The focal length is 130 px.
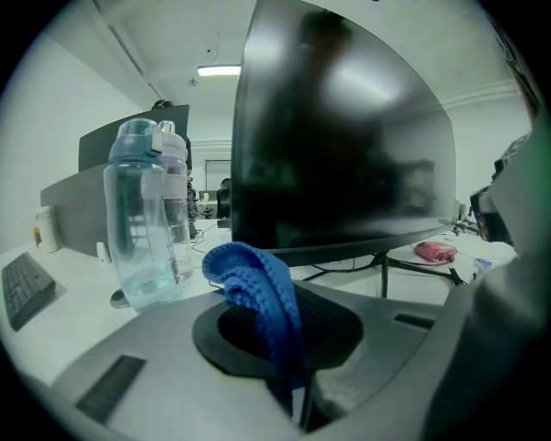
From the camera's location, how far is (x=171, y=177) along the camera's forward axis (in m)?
0.178

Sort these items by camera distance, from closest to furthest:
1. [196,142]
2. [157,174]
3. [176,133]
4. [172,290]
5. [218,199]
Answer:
[157,174]
[172,290]
[176,133]
[218,199]
[196,142]

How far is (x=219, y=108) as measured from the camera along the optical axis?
7.841 ft

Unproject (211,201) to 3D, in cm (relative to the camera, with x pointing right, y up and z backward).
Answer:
(-143.5, 39.3, -280.3)

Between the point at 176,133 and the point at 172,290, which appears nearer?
the point at 172,290

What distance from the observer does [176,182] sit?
19.0 cm

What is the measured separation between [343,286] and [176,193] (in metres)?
0.328

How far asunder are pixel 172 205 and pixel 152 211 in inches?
2.50

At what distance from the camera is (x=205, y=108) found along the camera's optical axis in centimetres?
232.3

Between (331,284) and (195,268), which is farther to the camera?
(195,268)

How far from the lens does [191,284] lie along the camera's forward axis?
0.644 ft

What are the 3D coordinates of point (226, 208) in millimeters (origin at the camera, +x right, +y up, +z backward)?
(-745, 148, -1987)

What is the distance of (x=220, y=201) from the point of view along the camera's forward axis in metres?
1.818

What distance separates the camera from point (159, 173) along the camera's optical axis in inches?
5.03

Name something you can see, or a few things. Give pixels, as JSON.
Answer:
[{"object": "dark screen", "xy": [344, 146]}, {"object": "blue knitted cloth", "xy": [258, 293]}]

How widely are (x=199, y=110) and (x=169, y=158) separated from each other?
3.642m

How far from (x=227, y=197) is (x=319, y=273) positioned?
1884mm

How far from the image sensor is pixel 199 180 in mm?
2939
